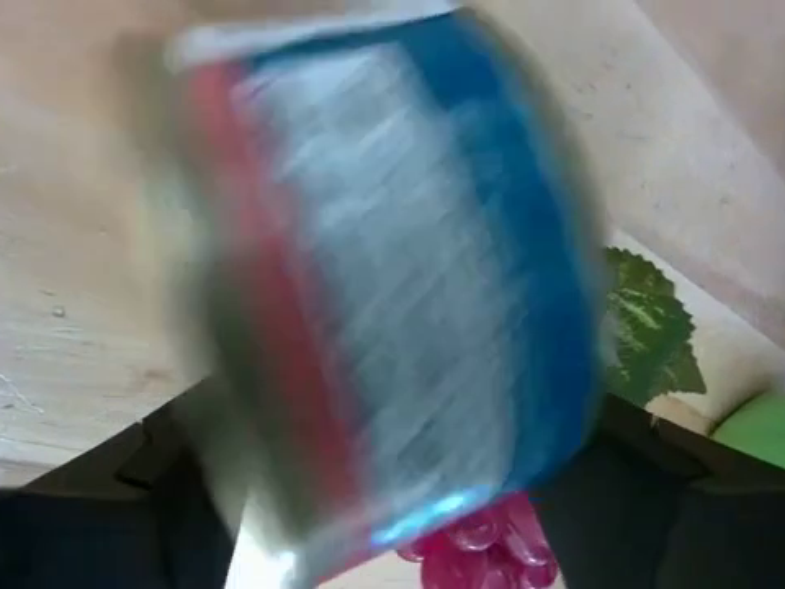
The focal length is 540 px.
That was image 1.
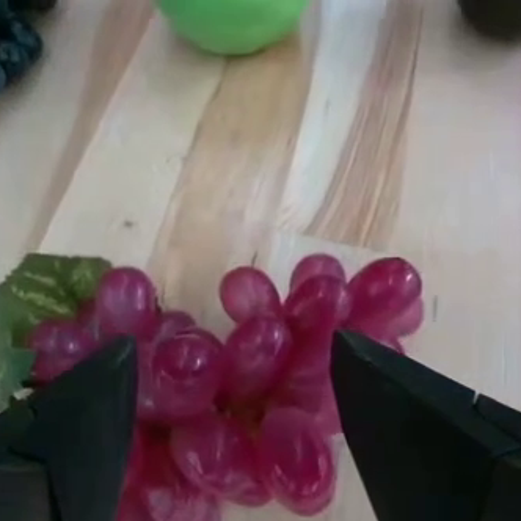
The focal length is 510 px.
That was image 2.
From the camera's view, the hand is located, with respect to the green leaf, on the right.
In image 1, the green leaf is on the right.
